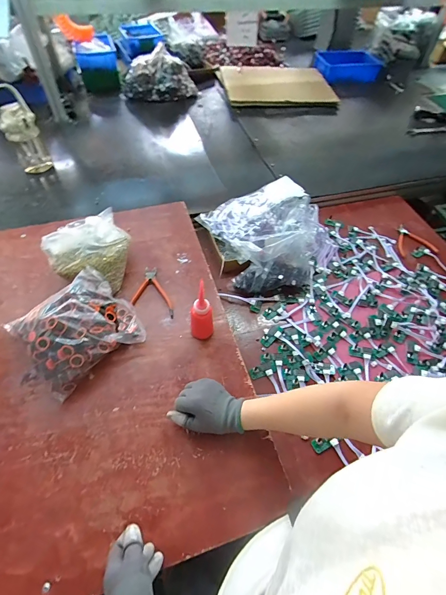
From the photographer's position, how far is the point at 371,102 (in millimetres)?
1458

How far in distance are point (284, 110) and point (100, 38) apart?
2.870ft

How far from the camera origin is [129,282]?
2.400 feet

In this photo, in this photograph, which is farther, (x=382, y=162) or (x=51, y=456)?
(x=382, y=162)

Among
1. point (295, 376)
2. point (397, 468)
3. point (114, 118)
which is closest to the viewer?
point (397, 468)

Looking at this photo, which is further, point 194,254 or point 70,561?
point 194,254

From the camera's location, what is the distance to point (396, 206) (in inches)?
43.00

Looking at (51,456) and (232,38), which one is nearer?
(51,456)

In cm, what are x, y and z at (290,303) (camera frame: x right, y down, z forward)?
(17.7, 1.7, 81.9)

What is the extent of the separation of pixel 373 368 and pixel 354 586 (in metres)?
0.580

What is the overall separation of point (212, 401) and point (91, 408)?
0.226 metres

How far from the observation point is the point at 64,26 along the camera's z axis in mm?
1378

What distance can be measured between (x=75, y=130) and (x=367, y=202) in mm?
1127

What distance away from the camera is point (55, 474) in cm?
49.9

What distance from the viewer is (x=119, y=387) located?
0.590m

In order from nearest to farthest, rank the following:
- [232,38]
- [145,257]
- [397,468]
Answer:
1. [397,468]
2. [145,257]
3. [232,38]

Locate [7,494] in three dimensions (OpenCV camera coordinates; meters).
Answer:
(-0.333, 0.303, 0.481)

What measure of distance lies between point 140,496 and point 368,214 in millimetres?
1046

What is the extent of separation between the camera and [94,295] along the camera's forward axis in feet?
2.068

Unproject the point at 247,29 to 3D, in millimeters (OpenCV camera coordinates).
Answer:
(110, -1227, 1429)

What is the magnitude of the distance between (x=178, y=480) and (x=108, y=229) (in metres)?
0.502

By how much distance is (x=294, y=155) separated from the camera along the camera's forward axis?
3.901ft

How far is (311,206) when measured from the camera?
0.953 metres
